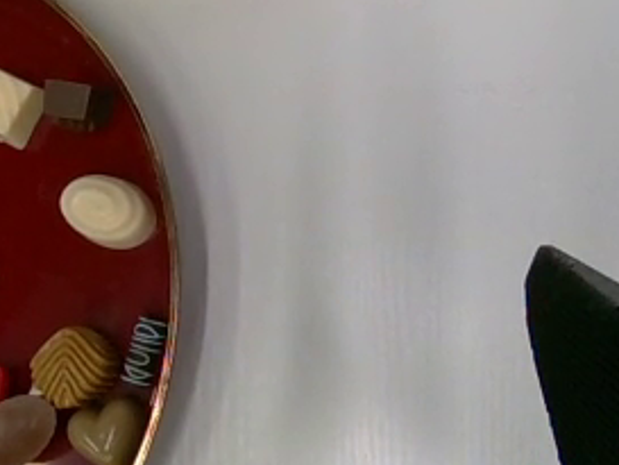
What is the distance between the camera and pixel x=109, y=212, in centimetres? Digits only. 33.6
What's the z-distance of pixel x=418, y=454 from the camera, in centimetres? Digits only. 32.0
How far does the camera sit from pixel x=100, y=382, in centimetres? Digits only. 32.7
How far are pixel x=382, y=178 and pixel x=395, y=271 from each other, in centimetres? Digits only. 3.5
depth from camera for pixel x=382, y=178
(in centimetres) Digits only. 33.5
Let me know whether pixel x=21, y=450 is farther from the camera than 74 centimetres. No
